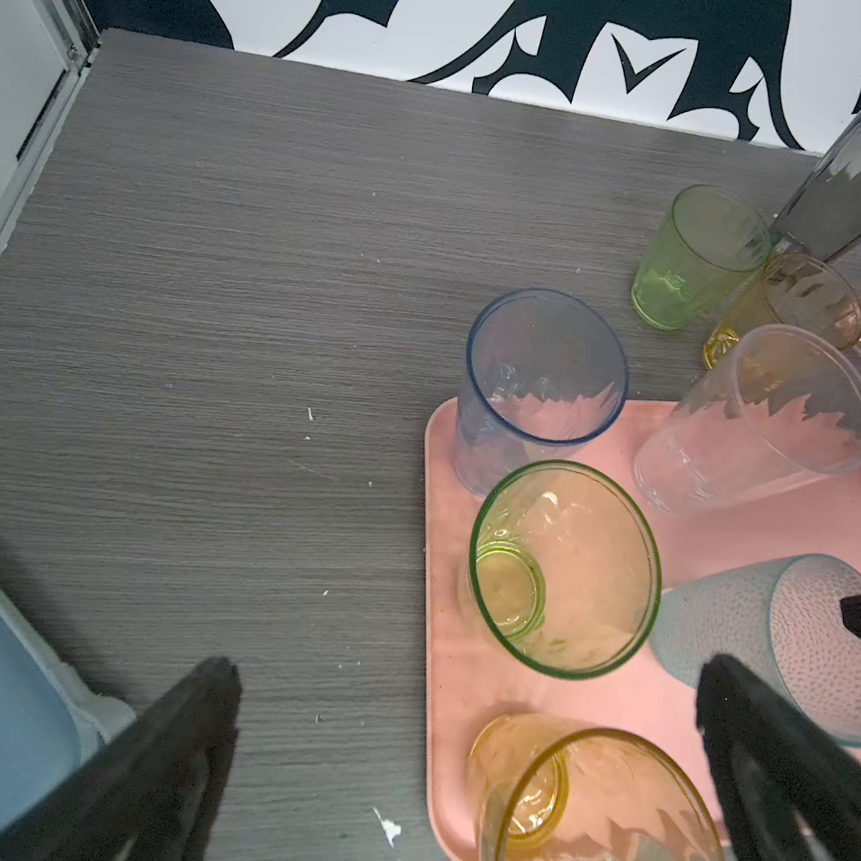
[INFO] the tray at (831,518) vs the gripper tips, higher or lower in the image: higher
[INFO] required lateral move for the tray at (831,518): right
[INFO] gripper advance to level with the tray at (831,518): 0.250 meters
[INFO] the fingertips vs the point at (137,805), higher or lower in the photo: higher
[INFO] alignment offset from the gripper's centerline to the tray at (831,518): right: 0.303 meters / down: 0.162 meters
